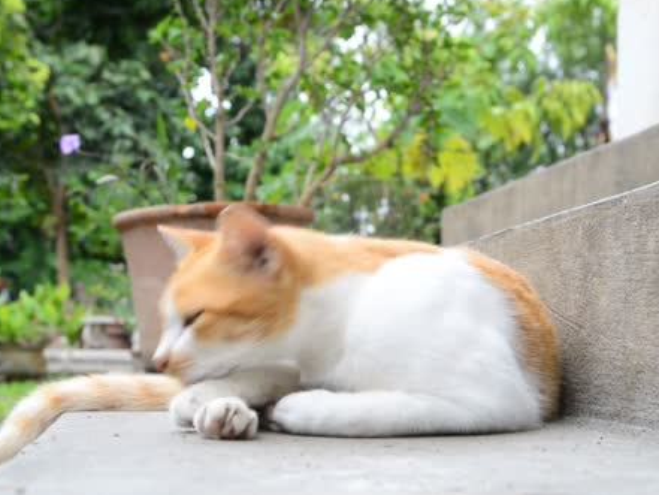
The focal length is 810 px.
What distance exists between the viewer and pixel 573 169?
2690mm

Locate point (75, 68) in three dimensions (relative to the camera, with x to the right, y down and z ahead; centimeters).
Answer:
(-311, -219, 985)

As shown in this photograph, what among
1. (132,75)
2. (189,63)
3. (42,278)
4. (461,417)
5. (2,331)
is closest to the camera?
(461,417)

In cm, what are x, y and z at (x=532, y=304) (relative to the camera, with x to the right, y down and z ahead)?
(44, 12, 175)

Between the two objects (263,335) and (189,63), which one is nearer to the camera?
(263,335)

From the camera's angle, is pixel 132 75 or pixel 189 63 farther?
pixel 132 75

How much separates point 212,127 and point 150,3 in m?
5.10

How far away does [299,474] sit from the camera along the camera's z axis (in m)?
1.07

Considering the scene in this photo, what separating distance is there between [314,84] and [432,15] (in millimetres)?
804

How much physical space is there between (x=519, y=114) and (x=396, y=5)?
2283 millimetres

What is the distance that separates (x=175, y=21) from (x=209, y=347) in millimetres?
2801

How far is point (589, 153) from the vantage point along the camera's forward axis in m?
2.59

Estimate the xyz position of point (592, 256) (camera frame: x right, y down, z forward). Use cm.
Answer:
(57, 2, 175)

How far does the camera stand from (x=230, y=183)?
1004cm

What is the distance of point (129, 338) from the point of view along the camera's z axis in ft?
32.6

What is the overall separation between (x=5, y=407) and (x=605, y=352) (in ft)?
13.7

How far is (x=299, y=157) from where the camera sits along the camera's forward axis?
4131 millimetres

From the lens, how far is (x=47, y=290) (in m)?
7.96

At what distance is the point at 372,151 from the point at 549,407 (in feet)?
7.83

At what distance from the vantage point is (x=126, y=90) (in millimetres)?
10189

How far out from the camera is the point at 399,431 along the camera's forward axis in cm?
142

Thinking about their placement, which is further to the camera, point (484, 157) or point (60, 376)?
point (484, 157)

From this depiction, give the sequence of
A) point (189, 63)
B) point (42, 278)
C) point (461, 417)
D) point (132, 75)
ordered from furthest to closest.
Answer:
point (42, 278) > point (132, 75) > point (189, 63) > point (461, 417)
